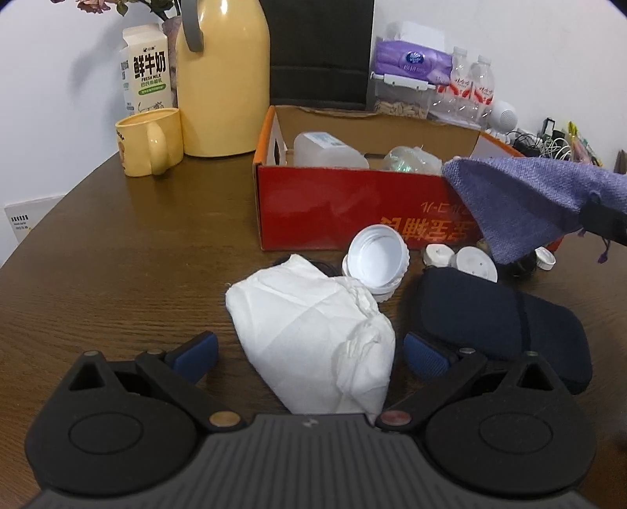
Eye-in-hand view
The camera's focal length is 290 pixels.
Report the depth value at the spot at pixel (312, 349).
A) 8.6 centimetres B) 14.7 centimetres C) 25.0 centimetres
B
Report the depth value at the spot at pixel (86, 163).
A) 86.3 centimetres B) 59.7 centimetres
B
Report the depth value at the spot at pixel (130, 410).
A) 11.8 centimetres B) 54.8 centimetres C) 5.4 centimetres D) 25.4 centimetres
C
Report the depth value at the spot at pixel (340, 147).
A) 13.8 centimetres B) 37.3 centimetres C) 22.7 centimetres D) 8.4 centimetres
C
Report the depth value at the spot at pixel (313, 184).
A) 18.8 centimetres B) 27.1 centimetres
A
